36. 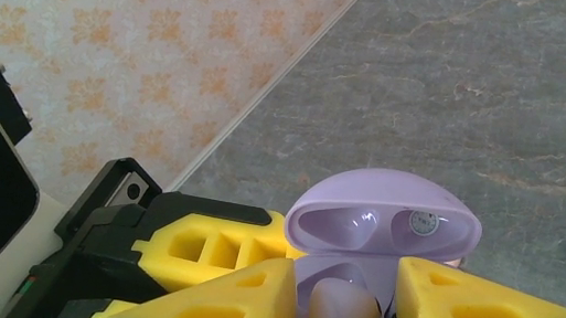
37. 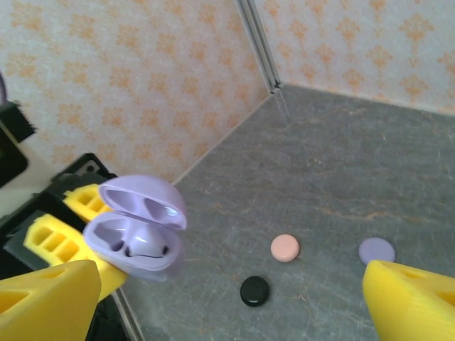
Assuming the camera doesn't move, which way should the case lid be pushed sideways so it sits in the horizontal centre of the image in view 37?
right
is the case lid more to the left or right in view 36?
right
